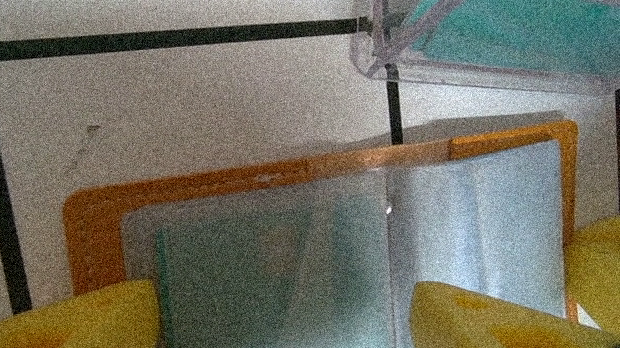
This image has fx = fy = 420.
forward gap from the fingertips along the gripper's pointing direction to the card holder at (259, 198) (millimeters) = 15
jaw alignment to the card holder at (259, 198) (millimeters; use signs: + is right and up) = -6, +17
